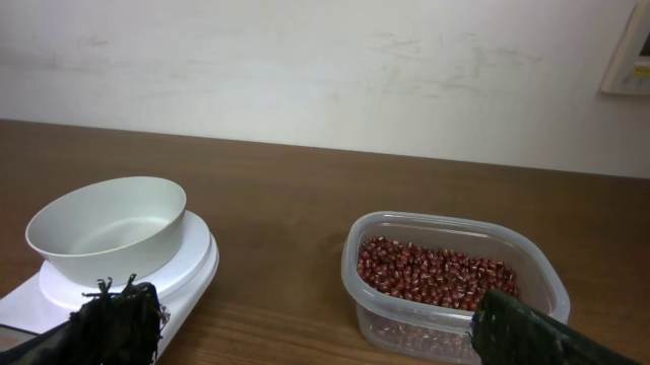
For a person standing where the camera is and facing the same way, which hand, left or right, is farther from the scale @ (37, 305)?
right
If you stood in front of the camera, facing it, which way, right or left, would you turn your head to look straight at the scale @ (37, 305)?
right
